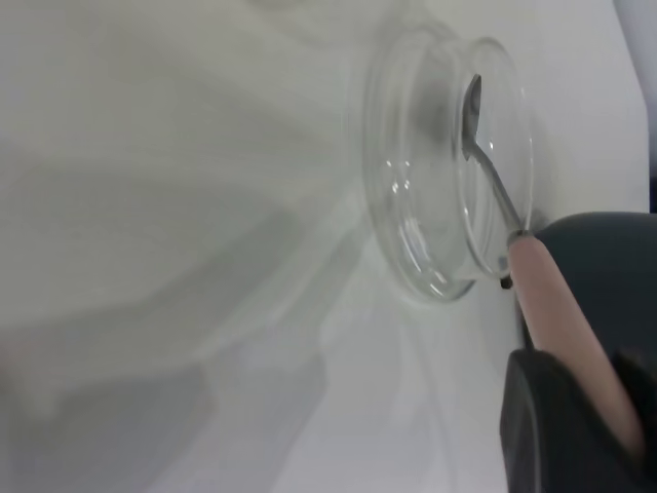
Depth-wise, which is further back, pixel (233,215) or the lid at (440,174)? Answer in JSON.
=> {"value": "lid at (440,174)"}
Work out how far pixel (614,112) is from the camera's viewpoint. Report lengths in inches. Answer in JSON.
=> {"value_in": 22.1}
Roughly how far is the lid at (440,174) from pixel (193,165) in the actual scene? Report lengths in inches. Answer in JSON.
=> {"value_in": 4.9}
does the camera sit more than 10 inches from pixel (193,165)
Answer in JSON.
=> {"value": false}
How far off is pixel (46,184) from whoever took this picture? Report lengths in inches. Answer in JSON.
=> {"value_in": 3.9}
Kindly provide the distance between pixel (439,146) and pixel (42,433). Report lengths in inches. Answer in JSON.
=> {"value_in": 6.7}
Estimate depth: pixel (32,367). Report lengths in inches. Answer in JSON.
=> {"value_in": 3.8}
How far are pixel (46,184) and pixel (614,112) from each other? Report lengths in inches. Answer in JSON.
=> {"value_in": 22.0}
